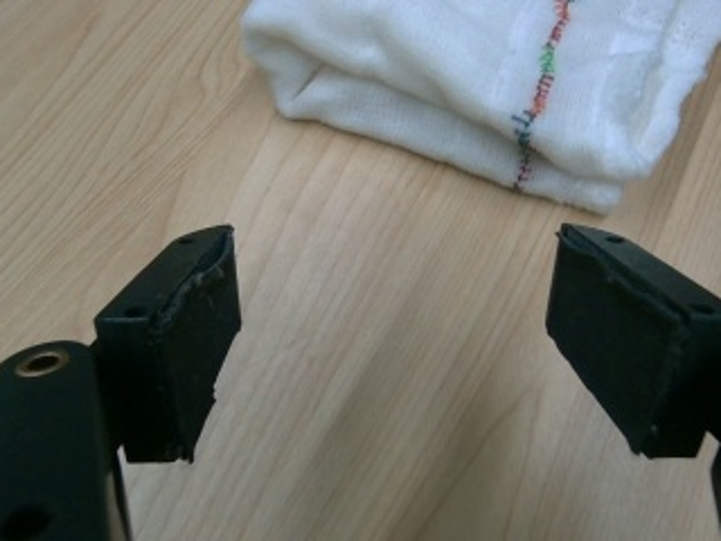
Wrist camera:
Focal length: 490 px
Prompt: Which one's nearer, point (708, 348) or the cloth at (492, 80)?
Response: point (708, 348)

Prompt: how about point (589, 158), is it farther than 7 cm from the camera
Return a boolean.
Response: true

